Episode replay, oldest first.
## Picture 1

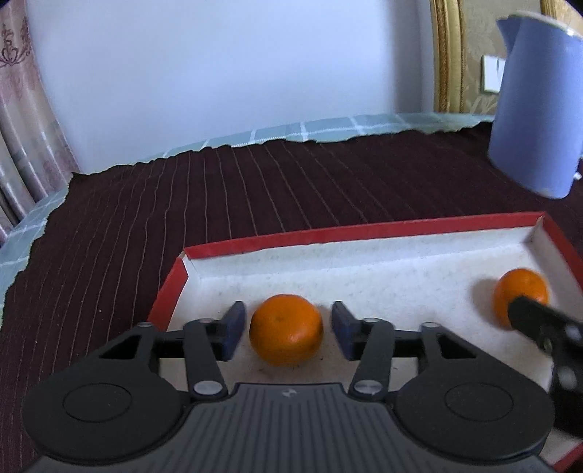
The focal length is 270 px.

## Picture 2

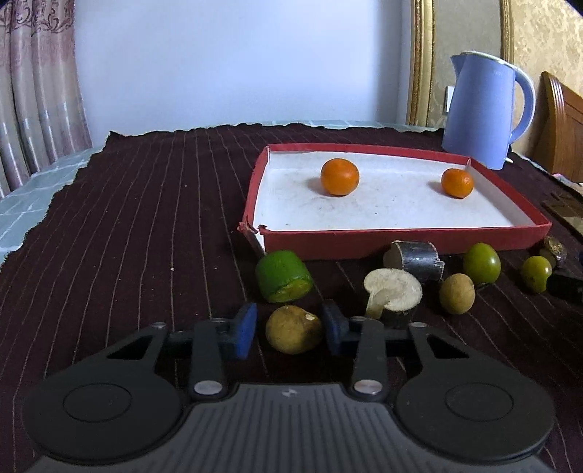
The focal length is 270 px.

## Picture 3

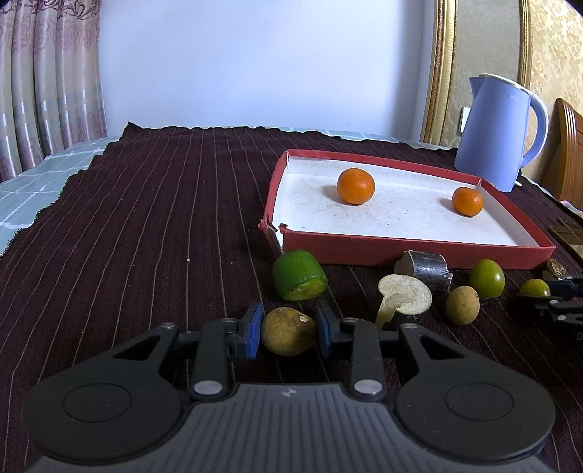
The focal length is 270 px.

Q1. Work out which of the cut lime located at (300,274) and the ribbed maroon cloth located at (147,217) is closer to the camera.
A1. cut lime

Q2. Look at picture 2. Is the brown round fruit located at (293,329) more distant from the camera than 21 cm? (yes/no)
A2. no

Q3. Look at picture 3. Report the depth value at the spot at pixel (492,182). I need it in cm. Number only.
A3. 43.0

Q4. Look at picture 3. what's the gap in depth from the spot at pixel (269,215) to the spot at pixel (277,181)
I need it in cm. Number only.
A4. 6.6

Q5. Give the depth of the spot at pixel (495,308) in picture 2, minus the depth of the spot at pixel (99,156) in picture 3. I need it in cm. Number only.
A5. -26.3

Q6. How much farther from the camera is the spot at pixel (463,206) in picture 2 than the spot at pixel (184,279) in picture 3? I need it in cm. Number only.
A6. 9.3

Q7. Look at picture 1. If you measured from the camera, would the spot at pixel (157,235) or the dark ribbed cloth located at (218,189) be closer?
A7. spot at pixel (157,235)

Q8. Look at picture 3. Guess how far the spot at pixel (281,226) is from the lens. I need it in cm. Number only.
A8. 19.1

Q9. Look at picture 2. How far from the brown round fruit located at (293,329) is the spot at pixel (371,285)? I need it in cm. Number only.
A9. 5.1

